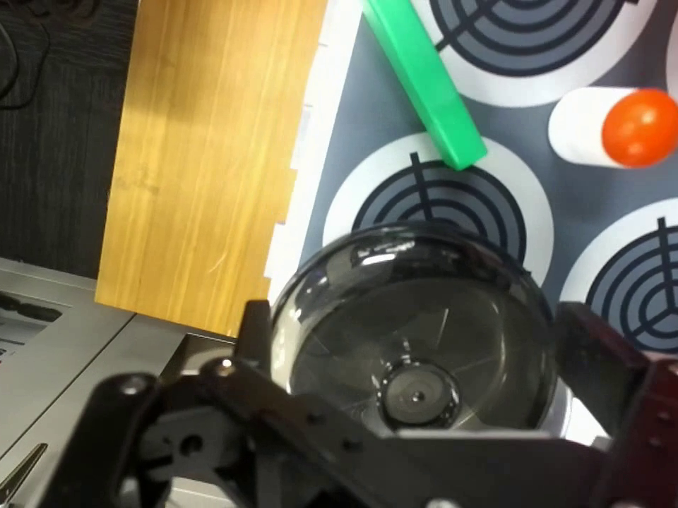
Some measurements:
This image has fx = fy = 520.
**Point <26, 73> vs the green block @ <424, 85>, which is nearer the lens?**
The green block @ <424, 85>

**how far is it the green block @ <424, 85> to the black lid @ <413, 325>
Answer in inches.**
Approx. 4.2 inches

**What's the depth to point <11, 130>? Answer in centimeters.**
Approx. 105.7 centimeters

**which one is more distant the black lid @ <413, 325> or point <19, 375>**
Point <19, 375>

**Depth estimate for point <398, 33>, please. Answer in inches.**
Approx. 8.8 inches

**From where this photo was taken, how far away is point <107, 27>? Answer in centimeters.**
Approx. 101.6 centimeters

